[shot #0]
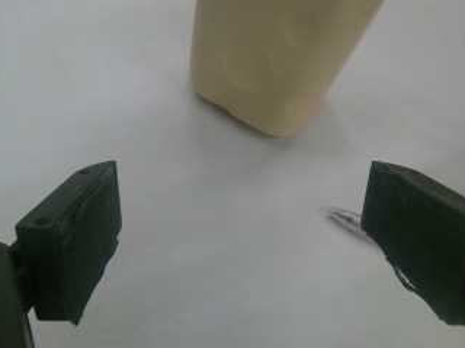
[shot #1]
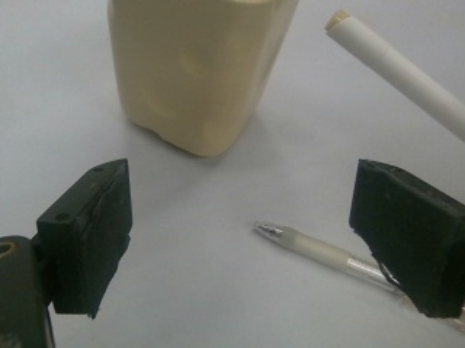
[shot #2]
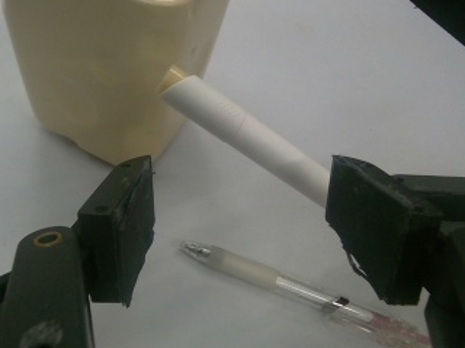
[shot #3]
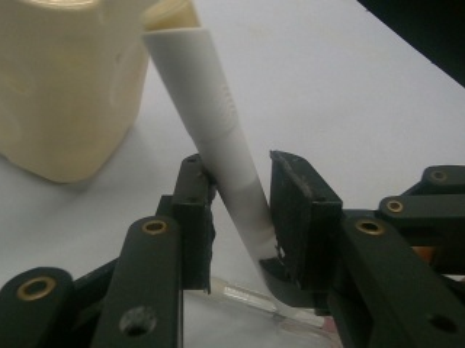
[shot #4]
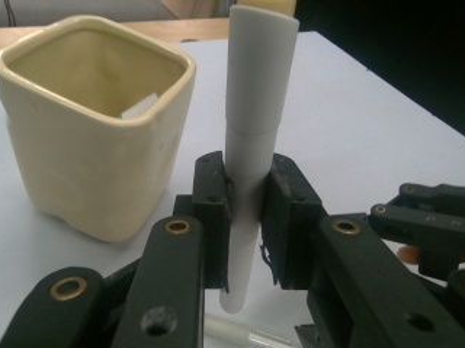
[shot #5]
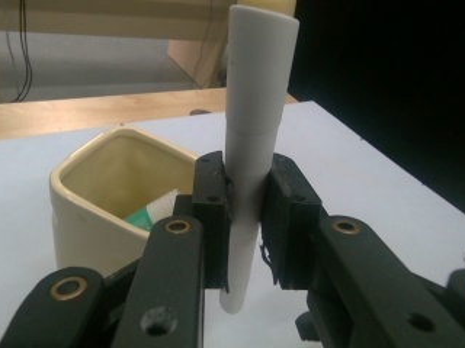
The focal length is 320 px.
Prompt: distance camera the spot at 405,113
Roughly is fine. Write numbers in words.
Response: one hundred six centimetres

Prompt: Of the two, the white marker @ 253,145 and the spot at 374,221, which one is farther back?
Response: the spot at 374,221

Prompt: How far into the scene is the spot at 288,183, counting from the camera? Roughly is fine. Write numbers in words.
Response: nine centimetres

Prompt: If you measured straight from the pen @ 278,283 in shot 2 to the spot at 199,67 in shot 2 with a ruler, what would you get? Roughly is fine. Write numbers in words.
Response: twelve centimetres

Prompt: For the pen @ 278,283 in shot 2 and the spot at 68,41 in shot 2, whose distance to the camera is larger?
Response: the pen @ 278,283 in shot 2

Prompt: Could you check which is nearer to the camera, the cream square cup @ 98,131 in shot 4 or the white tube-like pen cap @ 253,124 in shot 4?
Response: the white tube-like pen cap

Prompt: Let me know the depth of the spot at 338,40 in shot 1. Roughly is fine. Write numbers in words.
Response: fifteen centimetres

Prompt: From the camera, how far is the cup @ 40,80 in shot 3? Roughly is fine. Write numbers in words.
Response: eleven centimetres

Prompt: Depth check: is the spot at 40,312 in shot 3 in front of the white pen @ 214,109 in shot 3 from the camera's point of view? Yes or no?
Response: yes

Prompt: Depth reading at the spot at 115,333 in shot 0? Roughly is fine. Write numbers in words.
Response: thirteen centimetres

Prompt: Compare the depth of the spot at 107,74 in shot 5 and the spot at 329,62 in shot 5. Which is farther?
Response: the spot at 107,74 in shot 5

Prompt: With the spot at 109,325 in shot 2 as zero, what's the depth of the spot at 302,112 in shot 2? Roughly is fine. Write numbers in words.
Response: thirteen centimetres

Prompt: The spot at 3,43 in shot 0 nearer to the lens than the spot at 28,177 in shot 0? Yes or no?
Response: no

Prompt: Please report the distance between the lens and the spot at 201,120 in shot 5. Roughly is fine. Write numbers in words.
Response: forty-seven centimetres

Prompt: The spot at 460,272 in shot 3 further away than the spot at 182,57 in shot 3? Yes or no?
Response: yes

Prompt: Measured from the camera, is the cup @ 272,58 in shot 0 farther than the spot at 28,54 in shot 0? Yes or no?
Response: no

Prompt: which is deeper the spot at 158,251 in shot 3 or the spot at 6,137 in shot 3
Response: the spot at 6,137 in shot 3

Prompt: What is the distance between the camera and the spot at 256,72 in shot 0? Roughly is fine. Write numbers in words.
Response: sixteen centimetres

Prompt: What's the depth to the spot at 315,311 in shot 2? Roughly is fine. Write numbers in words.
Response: eighteen centimetres

